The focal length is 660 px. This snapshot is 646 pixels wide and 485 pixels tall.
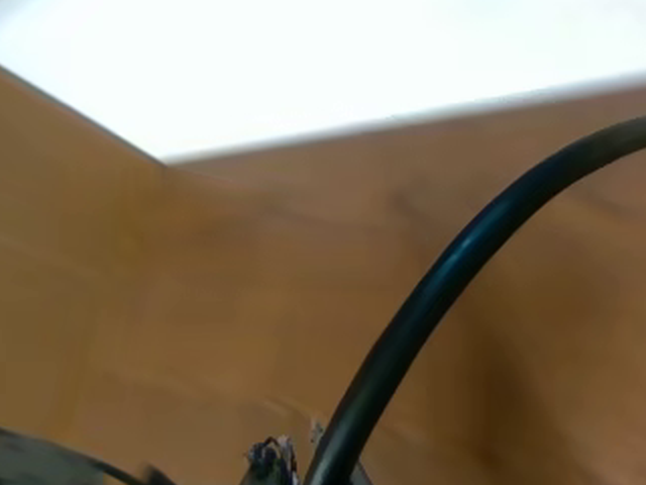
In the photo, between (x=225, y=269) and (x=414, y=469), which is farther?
(x=225, y=269)

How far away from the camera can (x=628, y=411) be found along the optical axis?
48.8cm

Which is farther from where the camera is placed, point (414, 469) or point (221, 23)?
point (221, 23)

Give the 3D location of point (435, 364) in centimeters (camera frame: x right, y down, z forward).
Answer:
(10.3, 11.4, 60.8)

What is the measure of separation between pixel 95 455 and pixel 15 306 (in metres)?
0.246

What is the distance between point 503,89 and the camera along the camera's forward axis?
0.664 m

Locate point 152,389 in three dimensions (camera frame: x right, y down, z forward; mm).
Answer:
(-231, 198, 867)

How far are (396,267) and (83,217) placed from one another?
1.817 ft

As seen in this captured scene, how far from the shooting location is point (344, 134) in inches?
32.29

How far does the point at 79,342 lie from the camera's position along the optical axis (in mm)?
996

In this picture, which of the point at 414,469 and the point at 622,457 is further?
the point at 414,469

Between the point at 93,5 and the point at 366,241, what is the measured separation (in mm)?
396

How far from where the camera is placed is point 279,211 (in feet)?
2.759

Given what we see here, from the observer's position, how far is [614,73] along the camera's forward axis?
1.951 feet

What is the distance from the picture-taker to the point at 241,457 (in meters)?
0.717

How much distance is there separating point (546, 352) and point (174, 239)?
60.0 centimetres

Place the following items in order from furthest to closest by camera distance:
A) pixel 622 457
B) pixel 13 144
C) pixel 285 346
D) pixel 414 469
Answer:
1. pixel 13 144
2. pixel 285 346
3. pixel 414 469
4. pixel 622 457

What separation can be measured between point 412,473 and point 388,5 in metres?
0.415

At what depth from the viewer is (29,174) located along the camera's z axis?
0.941m

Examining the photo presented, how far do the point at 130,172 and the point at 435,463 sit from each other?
0.711m

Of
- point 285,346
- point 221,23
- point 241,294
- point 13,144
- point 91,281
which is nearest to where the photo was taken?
point 221,23

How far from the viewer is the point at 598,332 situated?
20.73 inches

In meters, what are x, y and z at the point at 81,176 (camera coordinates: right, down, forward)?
(-0.374, -0.101, 0.999)
